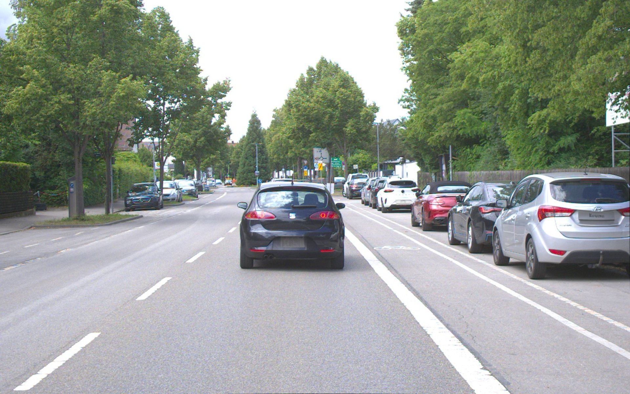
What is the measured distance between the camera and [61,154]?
6580 cm

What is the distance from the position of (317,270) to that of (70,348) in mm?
8625

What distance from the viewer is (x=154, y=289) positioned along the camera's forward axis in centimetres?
1520

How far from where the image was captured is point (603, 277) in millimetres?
17358

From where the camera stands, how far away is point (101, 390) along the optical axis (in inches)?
319

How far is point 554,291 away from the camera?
15306 mm

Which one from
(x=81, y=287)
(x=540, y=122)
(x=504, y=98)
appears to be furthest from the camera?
(x=504, y=98)

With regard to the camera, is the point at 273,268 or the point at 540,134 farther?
the point at 540,134

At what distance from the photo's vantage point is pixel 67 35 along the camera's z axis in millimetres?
40877

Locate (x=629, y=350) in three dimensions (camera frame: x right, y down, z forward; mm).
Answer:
(2846, 1402, 10090)

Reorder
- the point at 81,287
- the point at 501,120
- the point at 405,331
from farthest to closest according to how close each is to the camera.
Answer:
1. the point at 501,120
2. the point at 81,287
3. the point at 405,331

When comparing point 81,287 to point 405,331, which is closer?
point 405,331

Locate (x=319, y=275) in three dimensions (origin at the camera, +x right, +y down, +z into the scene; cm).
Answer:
(10, 127, 1743)

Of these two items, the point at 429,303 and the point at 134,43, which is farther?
the point at 134,43

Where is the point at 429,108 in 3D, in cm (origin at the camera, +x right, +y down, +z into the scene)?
(714, -513, 6898)

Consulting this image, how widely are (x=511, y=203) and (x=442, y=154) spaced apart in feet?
167

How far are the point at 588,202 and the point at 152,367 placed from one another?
30.0 ft

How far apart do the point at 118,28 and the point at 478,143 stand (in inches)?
905

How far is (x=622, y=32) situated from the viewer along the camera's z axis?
21.9m

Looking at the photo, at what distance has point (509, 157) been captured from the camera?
46.9 meters

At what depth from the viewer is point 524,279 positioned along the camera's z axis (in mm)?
17139

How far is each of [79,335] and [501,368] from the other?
4.22 meters

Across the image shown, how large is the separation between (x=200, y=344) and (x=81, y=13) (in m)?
31.7
